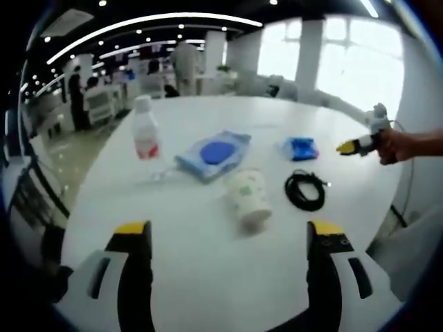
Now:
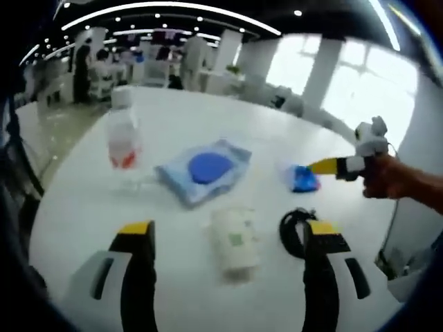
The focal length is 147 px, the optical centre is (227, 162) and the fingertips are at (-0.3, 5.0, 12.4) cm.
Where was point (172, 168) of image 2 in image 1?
[187, 157]
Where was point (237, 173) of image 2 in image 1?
[240, 153]
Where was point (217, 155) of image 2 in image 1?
[223, 142]
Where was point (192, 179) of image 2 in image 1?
[205, 162]
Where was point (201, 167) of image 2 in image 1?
[210, 152]
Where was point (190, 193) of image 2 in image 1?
[205, 172]
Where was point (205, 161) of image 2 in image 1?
[213, 148]
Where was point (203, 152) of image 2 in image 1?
[211, 142]
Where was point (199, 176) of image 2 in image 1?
[210, 159]
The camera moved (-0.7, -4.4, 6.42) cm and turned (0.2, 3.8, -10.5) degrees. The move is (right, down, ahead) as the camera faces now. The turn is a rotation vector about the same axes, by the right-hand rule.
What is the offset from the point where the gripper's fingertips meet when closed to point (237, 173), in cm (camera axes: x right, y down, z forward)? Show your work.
Same point in image 1: (240, 153)
Lens distortion: small
With the camera's turn undone = (240, 153) rotated by (-0.2, -3.8, 10.5) degrees = (232, 155)
Disparity in y = 155 − 173 = -18 px
Pixels from centre = 155 − 162 = -7 px
Depth = (focal length × move down − pixels from centre × move ahead) ÷ disparity = (147 × (-4.4) − (-7) × 6.42) ÷ (-18) = (-646.8 − (-44.94)) ÷ (-18) = -601.86 ÷ (-18) = 33.4 cm
Right of the camera = (x − centre x) × depth ÷ focal length = (237 − 227) × 33.4 ÷ 147 = 2.3 cm
Down from the camera = (y − centre y) × depth ÷ focal length = (173 − 162) × 33.4 ÷ 147 = 2.5 cm
Offset = (right, down, depth) − fingertips = (2.3, 2.5, 33.4) − (-0.3, 5.0, 12.4) = (2.6, -2.5, 21.0) cm
Between the fingers? no
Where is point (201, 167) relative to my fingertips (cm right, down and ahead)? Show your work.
Same point in image 1: (210, 152)
Lens distortion: small
With the camera's turn undone = (210, 152) rotated by (-0.2, -3.8, 10.5) degrees = (202, 149)
Disparity in y = 149 − 167 = -18 px
Pixels from centre = 149 − 162 = -13 px
Depth = (focal length × move down − pixels from centre × move ahead) ÷ disparity = (147 × (-4.4) − (-13) × 6.42) ÷ (-18) = (-646.8 − (-83.46)) ÷ (-18) = -563.34 ÷ (-18) = 31.3 cm
Right of the camera ≈ -5.7 cm
Down from the camera ≈ 0.9 cm
Offset = (right, down, depth) − fingertips = (-5.7, 0.9, 31.3) − (-0.3, 5.0, 12.4) = (-5.4, -4.1, 18.9) cm
Between the fingers? no
